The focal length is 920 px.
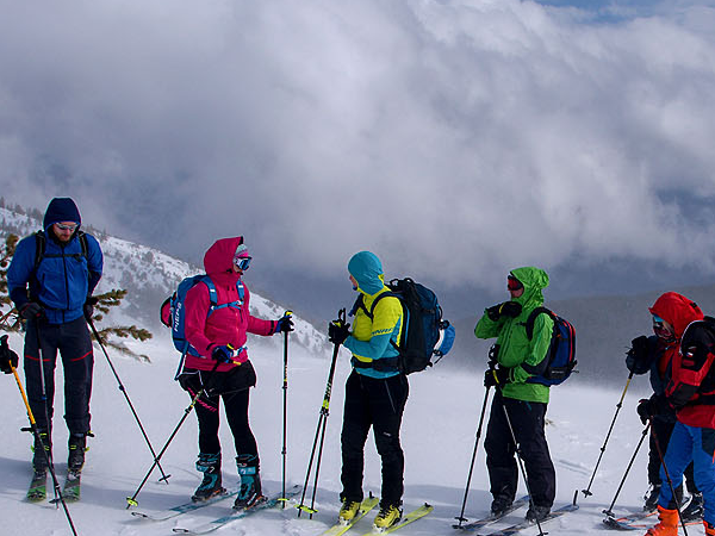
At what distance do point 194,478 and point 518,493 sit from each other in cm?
348

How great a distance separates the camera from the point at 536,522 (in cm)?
829

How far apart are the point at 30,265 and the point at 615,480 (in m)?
6.68

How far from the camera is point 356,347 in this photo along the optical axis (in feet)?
25.5

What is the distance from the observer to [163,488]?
8.97m

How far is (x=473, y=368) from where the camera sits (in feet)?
72.4

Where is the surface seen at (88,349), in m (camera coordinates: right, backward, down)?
(-2.47, -8.69, 0.78)

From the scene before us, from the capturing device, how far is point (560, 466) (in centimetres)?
1098

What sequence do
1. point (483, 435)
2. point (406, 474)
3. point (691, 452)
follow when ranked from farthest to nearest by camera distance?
point (483, 435) > point (406, 474) > point (691, 452)

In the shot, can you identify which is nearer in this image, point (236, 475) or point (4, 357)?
point (4, 357)

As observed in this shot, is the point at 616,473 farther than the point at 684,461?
Yes

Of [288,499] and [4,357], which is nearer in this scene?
[4,357]

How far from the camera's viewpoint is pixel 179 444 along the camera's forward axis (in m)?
11.0

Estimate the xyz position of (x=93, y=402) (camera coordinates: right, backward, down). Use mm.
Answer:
(-3519, -12557, 1829)

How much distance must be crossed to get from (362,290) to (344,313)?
337mm

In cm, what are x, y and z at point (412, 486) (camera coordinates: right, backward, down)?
(60, -971, 237)

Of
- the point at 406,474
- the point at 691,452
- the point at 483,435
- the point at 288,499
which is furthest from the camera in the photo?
the point at 483,435

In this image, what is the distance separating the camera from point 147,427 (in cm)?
1175

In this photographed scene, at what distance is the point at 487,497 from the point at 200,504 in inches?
118

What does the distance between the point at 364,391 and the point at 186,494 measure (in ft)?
7.27

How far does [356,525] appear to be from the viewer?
788 centimetres

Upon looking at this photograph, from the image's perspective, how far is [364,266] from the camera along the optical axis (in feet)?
25.2

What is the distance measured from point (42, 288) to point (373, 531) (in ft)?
11.8
